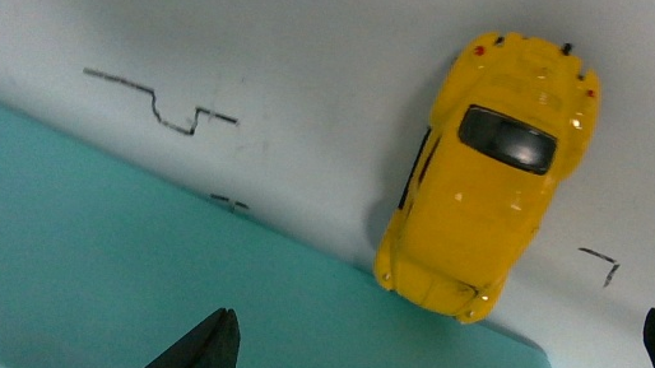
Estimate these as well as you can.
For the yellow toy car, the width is 4 cm.
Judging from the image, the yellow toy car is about 10 cm long.
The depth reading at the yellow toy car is 14 cm.
